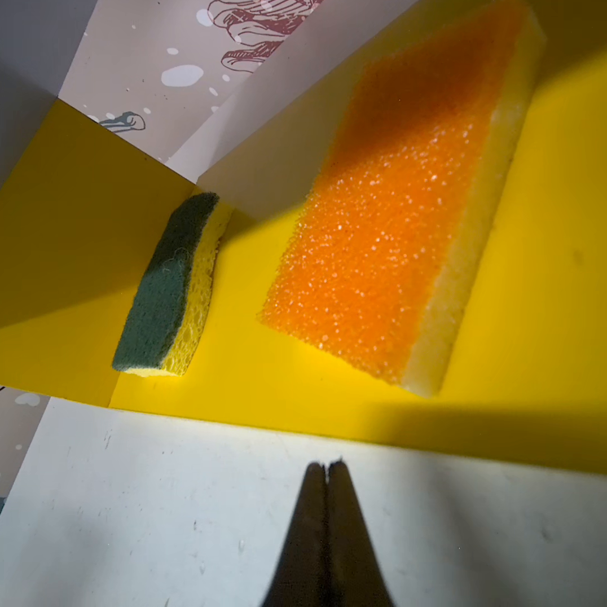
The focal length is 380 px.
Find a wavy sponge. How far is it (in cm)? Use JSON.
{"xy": [165, 321], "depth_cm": 21.0}
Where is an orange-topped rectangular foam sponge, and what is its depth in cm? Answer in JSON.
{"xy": [368, 293], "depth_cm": 11.1}
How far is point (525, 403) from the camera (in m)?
0.087
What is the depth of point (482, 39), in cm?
11.6
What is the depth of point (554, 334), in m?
0.088
